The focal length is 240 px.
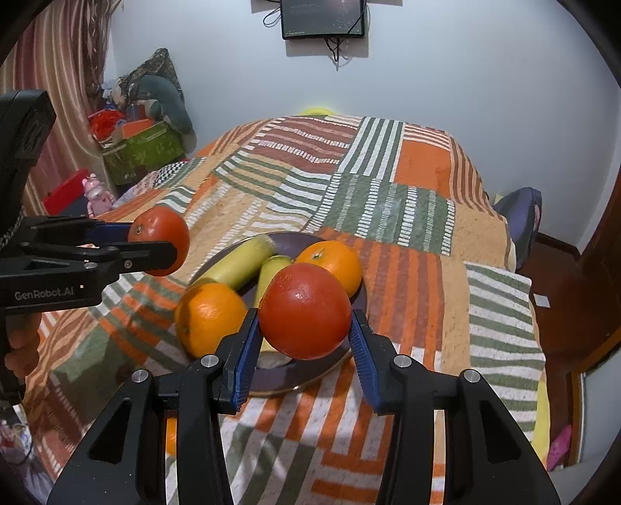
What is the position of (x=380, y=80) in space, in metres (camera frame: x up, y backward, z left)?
(0.848, -0.876, -0.370)

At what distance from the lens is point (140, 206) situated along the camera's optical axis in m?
0.382

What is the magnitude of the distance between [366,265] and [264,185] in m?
0.232

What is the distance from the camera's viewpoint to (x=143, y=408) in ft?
0.156

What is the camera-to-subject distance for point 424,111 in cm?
91.0

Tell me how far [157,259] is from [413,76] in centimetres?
124.8

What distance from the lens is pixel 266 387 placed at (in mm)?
162

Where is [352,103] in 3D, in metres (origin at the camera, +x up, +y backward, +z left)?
(0.773, -1.009, -0.248)

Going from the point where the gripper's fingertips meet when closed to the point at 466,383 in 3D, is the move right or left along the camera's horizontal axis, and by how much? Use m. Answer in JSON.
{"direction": "right", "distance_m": 0.051}

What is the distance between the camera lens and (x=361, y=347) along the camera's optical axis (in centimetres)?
8.6

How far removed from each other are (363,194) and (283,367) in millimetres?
295

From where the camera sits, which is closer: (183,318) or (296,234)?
(183,318)

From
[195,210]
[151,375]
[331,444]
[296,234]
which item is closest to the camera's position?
[151,375]

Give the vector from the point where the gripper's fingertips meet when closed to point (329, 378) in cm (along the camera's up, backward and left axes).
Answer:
(-6.0, -4.6, -2.0)

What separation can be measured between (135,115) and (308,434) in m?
1.683

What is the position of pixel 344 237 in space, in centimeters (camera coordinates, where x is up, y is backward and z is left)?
(2.9, -33.3, -5.7)

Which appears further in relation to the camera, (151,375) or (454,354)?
(454,354)

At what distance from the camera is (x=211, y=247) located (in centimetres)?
30.8

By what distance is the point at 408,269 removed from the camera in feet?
0.835

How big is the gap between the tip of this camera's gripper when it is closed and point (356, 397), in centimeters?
9.1

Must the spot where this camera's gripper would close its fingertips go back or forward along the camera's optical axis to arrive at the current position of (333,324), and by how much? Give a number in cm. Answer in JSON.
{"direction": "back", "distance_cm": 3.5}

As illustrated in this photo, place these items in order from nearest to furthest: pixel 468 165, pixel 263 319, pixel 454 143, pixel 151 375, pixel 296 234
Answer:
pixel 151 375 < pixel 263 319 < pixel 296 234 < pixel 468 165 < pixel 454 143

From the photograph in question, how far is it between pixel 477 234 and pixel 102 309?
1.848 feet

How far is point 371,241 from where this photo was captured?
307 millimetres

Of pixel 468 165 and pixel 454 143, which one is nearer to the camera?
pixel 468 165

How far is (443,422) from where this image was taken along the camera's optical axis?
134 mm

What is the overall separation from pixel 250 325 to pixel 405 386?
66 millimetres
